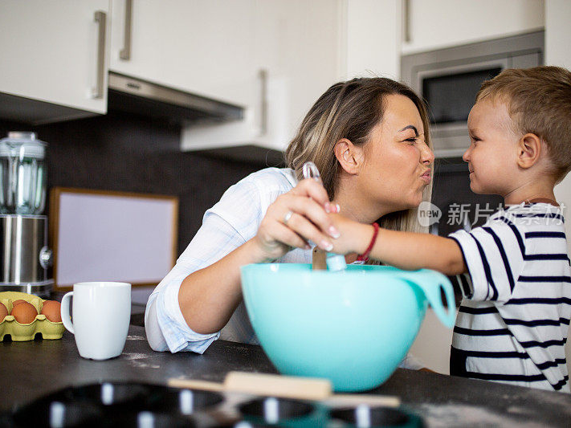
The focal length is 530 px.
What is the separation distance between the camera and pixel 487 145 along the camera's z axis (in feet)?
3.47

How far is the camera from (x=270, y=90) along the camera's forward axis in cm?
212

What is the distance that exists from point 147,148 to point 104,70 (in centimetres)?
62

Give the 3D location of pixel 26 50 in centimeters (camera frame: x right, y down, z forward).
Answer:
(-67, -42, 134)

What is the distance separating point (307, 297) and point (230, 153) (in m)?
1.84

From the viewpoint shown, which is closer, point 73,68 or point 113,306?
point 113,306

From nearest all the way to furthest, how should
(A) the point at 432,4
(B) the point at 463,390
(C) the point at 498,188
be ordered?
(B) the point at 463,390 < (C) the point at 498,188 < (A) the point at 432,4

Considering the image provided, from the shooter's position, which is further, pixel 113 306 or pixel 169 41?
pixel 169 41

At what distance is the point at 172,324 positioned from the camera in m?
0.81

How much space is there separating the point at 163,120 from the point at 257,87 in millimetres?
414

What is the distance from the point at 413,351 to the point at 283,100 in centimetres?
114

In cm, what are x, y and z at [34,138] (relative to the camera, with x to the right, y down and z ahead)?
(-78, -24, 162)

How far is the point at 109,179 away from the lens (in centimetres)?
196

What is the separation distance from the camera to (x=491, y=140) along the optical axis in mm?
1057

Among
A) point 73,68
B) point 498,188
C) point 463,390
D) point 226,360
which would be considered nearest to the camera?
point 463,390

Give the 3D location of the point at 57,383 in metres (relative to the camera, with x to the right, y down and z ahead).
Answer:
(-0.27, 0.20, 0.61)

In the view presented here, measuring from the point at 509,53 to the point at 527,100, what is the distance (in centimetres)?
109

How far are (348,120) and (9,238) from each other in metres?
0.98

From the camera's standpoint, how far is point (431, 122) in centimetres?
220

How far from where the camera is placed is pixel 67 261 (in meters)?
1.80

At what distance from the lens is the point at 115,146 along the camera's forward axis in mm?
1984

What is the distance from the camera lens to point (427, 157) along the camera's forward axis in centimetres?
115

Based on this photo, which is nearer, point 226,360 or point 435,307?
point 435,307
